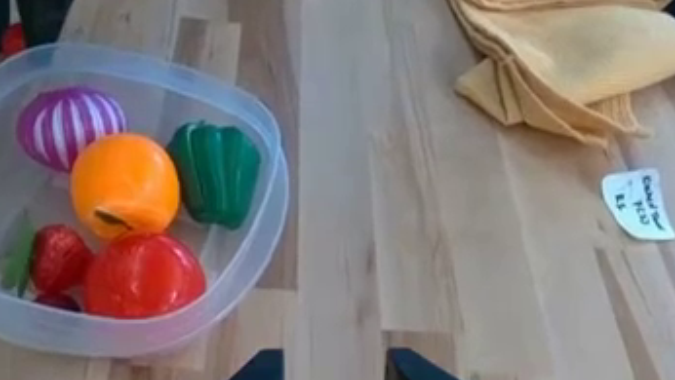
Between the green pepper and the red tomato, the one closer to the camera is the red tomato.
The range from the camera to the strawberry is 0.292 m.
The physical width of the red tomato comes out to 0.053 m.
